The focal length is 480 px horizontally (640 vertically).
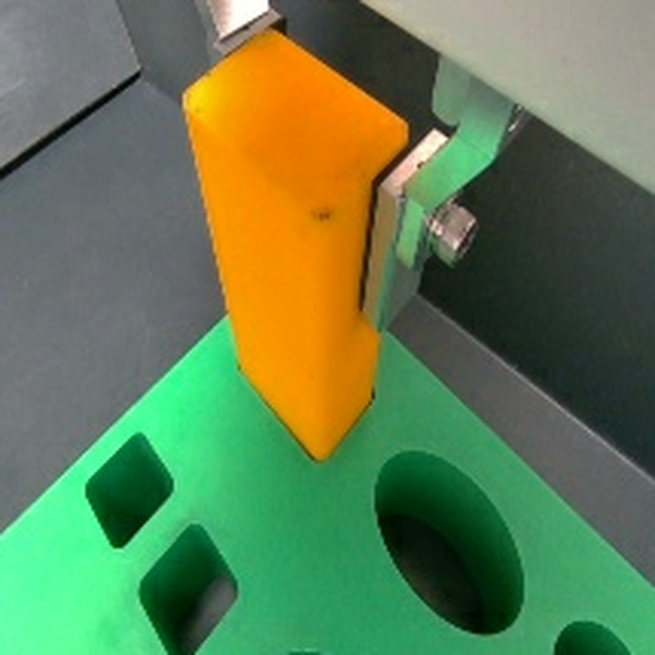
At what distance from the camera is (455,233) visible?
0.364 ft

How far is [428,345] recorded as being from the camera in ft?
0.869

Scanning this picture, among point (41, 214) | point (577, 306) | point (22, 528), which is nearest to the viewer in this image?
point (22, 528)

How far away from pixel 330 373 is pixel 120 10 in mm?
357

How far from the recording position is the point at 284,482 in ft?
0.612

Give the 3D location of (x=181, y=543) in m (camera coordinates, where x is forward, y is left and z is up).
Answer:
(0.179, 0.056, -0.062)

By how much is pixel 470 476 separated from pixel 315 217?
0.118 meters

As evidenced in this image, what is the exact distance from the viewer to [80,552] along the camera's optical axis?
173 mm

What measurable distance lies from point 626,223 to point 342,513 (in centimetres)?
14.9

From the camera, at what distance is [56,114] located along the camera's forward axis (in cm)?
35.4

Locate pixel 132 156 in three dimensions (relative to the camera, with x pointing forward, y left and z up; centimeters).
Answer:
(34.5, 14.6, 9.6)

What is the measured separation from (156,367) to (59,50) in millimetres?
236

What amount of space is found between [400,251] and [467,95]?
3.1 centimetres

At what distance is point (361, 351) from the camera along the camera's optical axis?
6.40 inches

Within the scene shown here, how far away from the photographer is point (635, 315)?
21.5 cm

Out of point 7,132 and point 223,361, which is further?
point 7,132

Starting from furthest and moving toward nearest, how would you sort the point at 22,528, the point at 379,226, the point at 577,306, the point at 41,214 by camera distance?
the point at 41,214 → the point at 577,306 → the point at 22,528 → the point at 379,226

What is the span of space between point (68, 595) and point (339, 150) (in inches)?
5.97

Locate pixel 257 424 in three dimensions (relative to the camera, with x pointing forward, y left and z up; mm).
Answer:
(198, 29, -31)

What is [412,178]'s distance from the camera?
0.111 metres

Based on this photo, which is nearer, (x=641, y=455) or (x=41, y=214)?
(x=641, y=455)

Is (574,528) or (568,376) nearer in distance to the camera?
(574,528)

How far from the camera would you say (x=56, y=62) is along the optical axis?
0.356m
